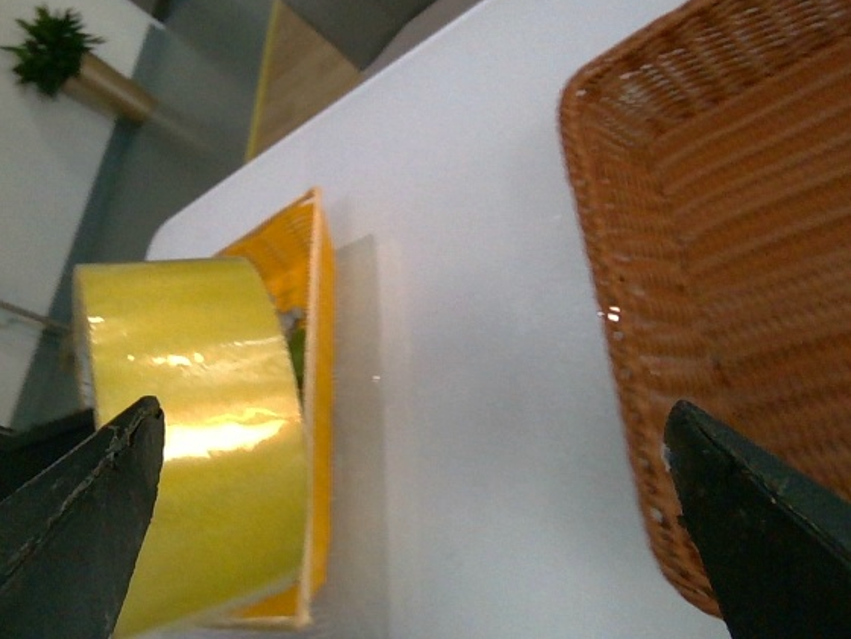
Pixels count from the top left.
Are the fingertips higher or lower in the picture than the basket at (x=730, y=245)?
Lower
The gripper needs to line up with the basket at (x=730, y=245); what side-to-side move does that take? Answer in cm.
Right by 20.6 centimeters
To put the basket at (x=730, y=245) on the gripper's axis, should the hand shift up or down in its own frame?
Down
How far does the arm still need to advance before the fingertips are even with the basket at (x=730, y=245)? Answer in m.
0.241 meters
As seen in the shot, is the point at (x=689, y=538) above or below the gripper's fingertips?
Below
